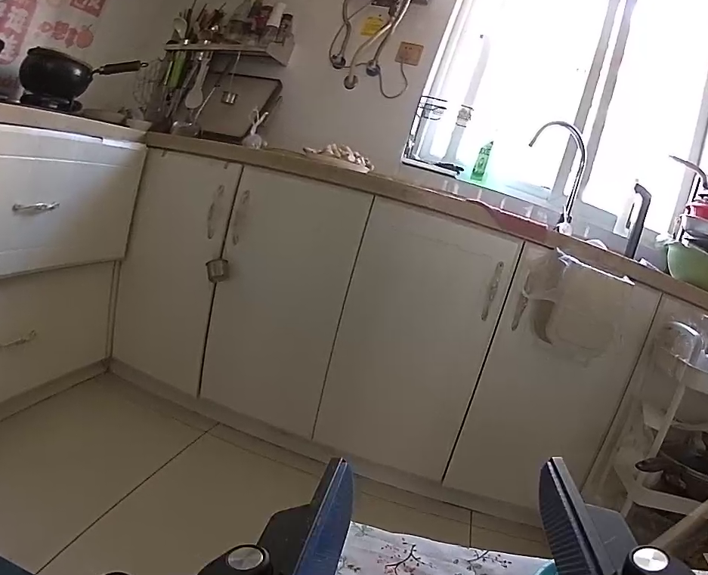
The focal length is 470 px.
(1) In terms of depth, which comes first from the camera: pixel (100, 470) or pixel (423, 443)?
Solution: pixel (100, 470)
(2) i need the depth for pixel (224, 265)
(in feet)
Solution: 4.0
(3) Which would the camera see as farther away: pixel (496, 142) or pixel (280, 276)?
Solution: pixel (496, 142)
